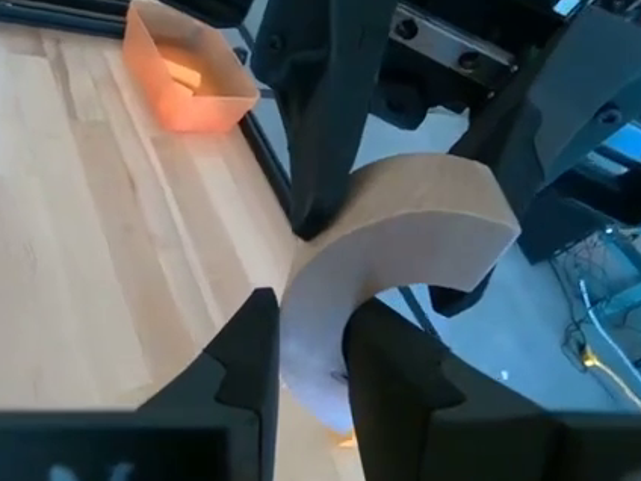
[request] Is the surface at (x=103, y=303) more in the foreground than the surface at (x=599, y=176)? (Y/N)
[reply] N
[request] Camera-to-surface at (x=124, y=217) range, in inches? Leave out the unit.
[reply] 19.5
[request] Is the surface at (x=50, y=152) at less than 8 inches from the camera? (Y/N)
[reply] N
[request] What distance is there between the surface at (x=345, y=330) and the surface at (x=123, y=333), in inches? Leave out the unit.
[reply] 15.1
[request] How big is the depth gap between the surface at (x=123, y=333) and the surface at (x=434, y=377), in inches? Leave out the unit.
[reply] 13.8
